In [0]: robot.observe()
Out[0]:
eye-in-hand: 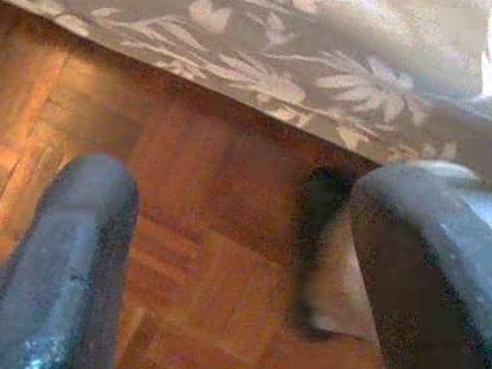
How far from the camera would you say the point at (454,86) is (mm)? 282 millimeters.
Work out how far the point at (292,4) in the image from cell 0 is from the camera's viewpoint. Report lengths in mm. 276 millimeters.
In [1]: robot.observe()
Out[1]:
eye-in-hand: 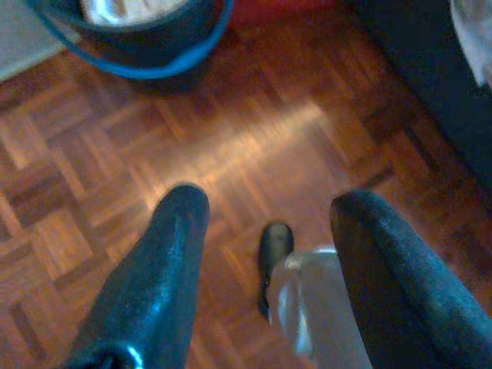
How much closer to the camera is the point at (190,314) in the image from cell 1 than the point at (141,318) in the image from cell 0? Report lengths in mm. 635 millimeters.
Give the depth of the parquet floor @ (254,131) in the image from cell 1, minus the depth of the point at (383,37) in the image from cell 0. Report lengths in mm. 417 millimeters.
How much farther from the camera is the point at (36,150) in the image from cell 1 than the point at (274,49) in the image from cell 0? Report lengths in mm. 336 millimeters.
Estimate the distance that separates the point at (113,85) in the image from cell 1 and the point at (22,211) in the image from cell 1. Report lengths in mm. 336 millimeters.
